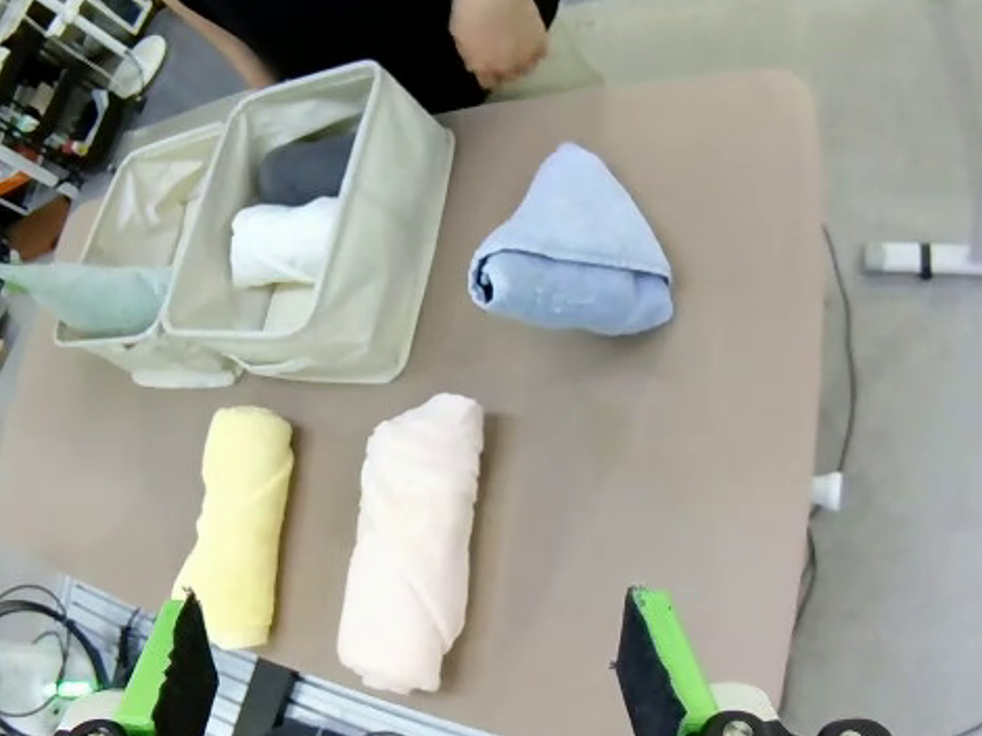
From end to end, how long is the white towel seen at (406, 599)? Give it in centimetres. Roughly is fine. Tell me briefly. About 24 cm, I think.
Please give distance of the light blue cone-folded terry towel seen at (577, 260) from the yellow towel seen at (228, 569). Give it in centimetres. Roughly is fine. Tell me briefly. approx 42 cm
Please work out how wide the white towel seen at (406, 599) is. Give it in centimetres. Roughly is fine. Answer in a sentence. I'd put it at 9 cm.
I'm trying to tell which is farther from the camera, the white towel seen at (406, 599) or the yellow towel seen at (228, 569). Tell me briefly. Farther: the yellow towel
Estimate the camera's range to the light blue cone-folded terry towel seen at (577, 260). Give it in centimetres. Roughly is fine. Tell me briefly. Roughly 51 cm from the viewpoint.
